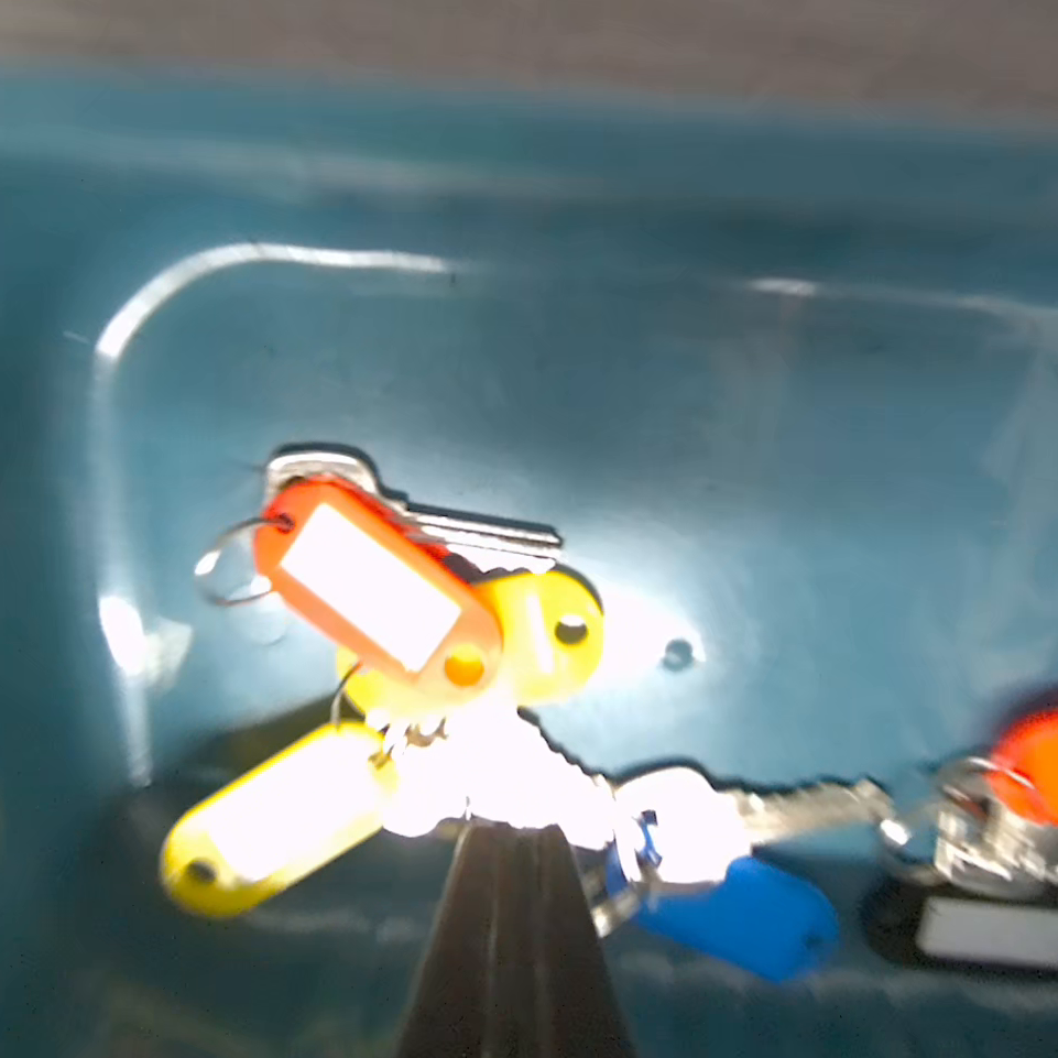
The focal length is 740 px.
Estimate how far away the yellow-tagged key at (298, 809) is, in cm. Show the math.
Real size ≈ 5.1 cm
Edge pixels: (169, 893), (383, 756)
Size in pixels = √((383 - 169)² + (893 - 756)²) = 254 px
Depth = focal length · real size / size in pixels = 740 · 5.1 / 254 = 14.9 cm
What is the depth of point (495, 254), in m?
0.120
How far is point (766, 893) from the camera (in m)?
0.147
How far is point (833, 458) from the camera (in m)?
0.125
